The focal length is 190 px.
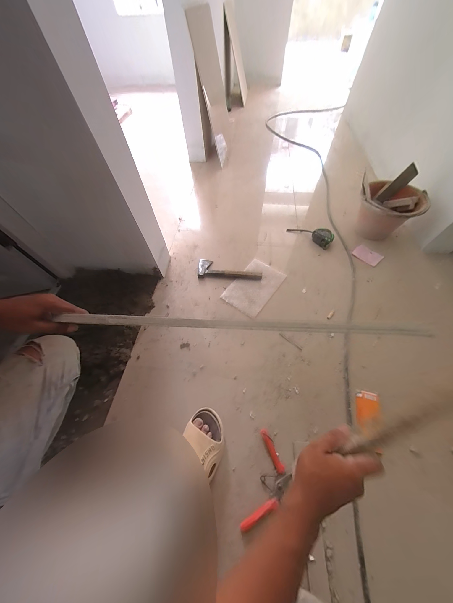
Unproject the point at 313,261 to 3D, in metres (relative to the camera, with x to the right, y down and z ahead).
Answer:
(0.378, -0.175, 0.825)

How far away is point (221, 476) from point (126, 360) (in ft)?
1.39

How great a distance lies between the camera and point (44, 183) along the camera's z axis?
54.8cm

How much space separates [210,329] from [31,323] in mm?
438

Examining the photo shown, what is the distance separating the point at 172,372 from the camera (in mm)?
605

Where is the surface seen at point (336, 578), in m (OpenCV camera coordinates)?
(0.226, 0.568, 0.389)

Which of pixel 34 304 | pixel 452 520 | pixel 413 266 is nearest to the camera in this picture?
pixel 34 304

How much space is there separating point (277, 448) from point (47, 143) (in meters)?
0.96

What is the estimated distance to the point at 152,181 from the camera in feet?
3.91

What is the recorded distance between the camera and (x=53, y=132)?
1.476 ft

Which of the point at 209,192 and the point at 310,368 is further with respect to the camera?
the point at 209,192

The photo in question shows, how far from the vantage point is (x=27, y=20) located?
30.9 cm

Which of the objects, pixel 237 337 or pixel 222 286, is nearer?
pixel 237 337

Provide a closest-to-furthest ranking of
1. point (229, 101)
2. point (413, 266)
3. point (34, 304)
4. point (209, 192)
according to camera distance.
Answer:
point (34, 304)
point (413, 266)
point (209, 192)
point (229, 101)

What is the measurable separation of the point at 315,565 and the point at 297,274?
77.0 centimetres

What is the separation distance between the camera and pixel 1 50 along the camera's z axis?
1.127 ft

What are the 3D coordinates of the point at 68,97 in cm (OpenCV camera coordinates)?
(-32.4, -41.9, 38.9)

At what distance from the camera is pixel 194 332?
0.66 metres

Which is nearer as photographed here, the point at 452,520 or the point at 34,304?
the point at 34,304

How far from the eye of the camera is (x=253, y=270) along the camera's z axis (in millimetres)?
807

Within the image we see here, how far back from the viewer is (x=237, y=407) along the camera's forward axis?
1.797 feet

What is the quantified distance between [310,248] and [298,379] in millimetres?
591

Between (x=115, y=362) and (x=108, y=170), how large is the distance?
564 millimetres
